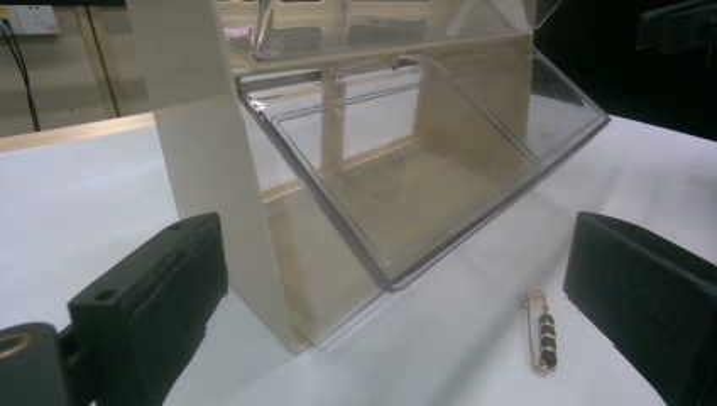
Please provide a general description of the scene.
A beige storage container with transparent flap doors stands on a white surface, with its lower door tilted open. A small metal pin with dark beads lies on the surface to the right. Two black gripper fingers extend into the view from the left and right sides.
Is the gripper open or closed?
The gripper is open.
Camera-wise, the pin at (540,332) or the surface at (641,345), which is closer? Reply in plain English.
The surface at (641,345) is nearer the lens.
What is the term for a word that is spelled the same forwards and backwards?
Such a word is called a palindrome.
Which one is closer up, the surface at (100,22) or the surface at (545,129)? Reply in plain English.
The surface at (545,129) is closer.
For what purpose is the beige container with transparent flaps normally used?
Storing and organizing items.
